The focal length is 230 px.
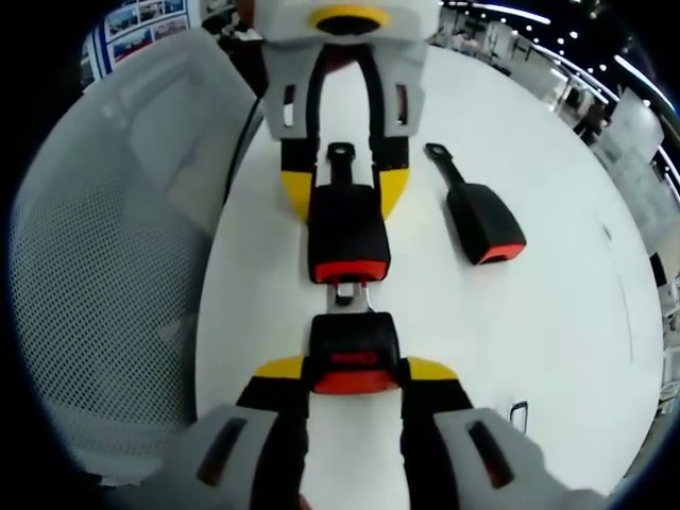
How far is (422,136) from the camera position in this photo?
0.239 meters

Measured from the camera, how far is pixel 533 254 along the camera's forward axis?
6.65 inches

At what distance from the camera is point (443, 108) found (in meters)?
0.292

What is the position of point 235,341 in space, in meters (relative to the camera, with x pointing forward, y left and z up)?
(0.130, 0.075, -0.054)

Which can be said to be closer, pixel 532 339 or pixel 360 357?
pixel 360 357

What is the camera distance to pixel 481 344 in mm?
133

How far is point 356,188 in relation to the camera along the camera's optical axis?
16.0 centimetres

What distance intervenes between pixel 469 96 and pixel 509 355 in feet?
1.719

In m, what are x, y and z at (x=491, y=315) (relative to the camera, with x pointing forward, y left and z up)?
(0.143, -0.109, -0.042)

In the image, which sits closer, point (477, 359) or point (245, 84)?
point (477, 359)

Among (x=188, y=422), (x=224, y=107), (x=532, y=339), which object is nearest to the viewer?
(x=188, y=422)

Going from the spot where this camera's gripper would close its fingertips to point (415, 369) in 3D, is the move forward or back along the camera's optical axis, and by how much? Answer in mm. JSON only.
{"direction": "back", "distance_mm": 34}

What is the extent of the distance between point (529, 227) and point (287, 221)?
0.806 feet

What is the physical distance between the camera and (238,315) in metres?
0.138

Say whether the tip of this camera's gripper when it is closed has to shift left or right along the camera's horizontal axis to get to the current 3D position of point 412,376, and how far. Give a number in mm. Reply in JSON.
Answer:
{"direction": "right", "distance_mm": 24}

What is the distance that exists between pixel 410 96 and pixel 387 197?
0.237 ft

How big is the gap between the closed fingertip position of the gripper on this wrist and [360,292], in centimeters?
4.7

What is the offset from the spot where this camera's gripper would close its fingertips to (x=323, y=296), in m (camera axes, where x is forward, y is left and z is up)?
(0.022, 0.020, 0.038)

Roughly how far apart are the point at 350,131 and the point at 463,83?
49.3 cm

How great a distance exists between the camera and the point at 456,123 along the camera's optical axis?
0.879ft

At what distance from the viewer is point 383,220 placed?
0.492 ft

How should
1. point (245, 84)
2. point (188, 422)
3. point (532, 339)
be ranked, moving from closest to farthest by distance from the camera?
point (188, 422) < point (532, 339) < point (245, 84)

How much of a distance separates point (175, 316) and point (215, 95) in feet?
0.828

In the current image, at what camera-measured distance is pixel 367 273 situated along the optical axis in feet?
0.456

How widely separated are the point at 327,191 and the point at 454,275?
0.113 metres

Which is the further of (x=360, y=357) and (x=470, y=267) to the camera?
(x=470, y=267)

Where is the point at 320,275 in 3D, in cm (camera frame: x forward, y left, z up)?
(13.9, 1.7, -0.9)
